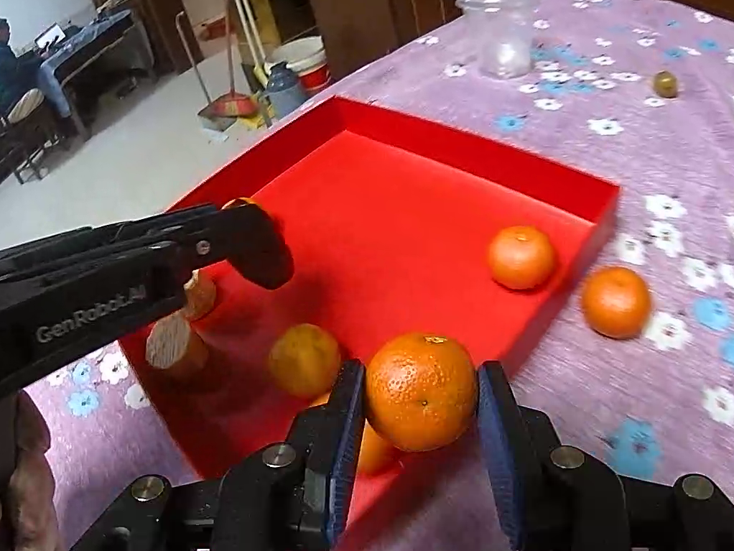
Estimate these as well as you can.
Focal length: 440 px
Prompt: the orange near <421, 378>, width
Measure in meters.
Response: A grasp on the orange near <421, 378> requires a jaw opening of about 0.028 meters.

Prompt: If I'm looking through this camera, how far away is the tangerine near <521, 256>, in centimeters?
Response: Looking through the camera, the tangerine near <521, 256> is about 20.3 centimeters away.

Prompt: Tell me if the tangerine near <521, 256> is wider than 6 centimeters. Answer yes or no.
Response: no

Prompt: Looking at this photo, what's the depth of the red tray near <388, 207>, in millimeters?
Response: The camera sees the red tray near <388, 207> at a depth of 275 millimeters.

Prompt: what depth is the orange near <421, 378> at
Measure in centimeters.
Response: The distance from the camera to the orange near <421, 378> is 10.6 centimeters.

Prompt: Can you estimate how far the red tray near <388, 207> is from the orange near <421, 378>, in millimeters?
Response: In the real scene, the orange near <421, 378> and the red tray near <388, 207> are separated by 181 millimeters, point to point.

